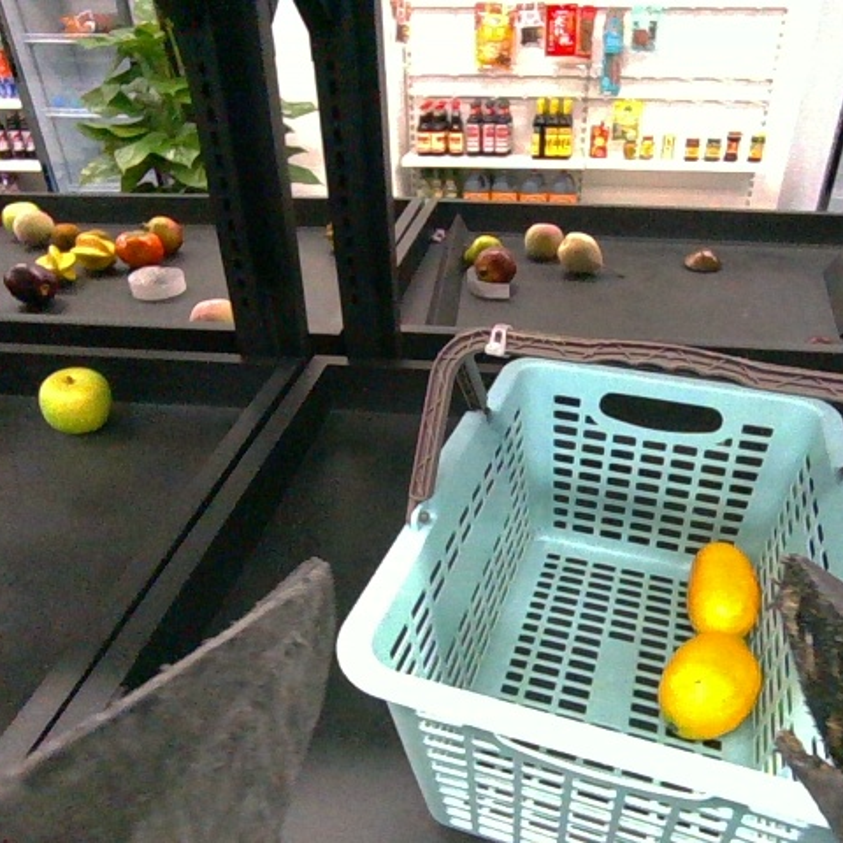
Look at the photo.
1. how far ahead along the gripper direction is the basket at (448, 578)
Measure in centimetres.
29.0 cm.
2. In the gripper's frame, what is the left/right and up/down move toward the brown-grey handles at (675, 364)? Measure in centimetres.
10.1 cm right / 10.0 cm down.
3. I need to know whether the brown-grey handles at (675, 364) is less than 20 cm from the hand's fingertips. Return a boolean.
False
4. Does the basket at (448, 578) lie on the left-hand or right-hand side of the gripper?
Left.
